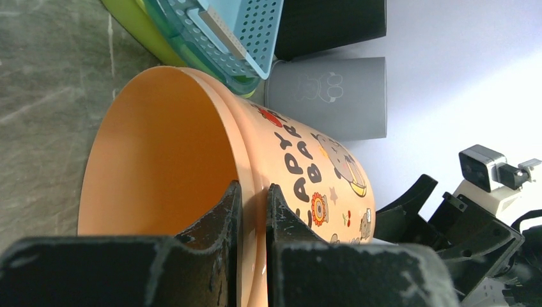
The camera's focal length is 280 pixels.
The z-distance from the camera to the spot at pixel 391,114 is 31 in.
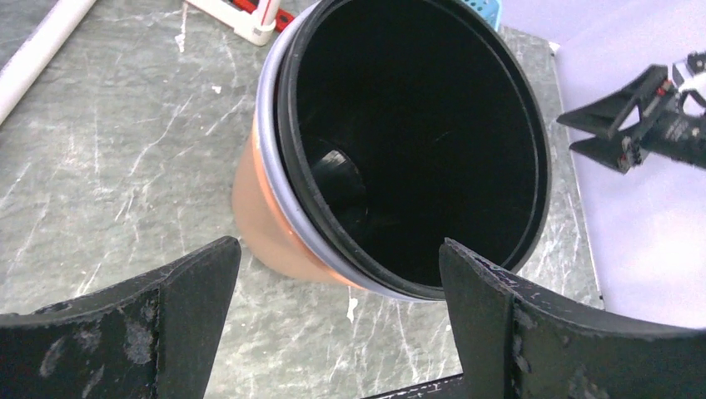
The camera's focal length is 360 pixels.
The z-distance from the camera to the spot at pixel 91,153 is 16 in.
